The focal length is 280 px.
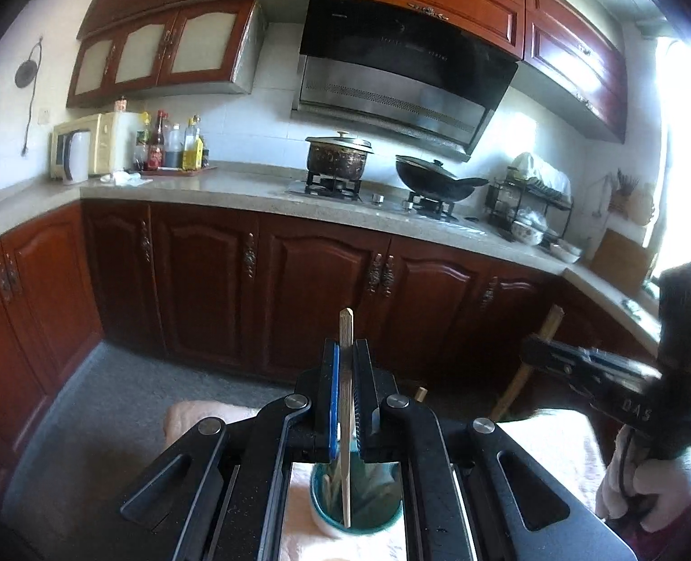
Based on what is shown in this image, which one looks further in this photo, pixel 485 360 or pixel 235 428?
pixel 485 360

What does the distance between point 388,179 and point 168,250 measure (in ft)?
3.353

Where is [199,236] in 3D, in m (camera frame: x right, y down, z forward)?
(-0.467, -0.141, 0.798)

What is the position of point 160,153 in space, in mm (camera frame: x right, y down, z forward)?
(-785, -541, 900)

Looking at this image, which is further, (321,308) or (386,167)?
(386,167)

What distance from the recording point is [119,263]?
80.3 centimetres

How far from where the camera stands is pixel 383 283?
90.7 cm

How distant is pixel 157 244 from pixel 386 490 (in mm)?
952

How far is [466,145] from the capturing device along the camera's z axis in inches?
46.01

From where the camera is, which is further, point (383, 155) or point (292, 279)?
point (383, 155)

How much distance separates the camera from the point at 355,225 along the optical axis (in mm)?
799

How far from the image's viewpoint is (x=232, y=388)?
1060 millimetres

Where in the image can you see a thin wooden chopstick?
(347, 475)

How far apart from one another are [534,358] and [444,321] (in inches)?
34.67

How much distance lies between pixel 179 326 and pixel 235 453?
1.087 m

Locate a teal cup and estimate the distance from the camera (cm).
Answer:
(320,506), 22.6 cm

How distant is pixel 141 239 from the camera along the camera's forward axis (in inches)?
30.44

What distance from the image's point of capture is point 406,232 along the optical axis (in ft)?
2.675

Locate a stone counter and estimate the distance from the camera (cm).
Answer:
[239, 190], 77.1 cm

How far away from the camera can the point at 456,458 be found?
0.062m
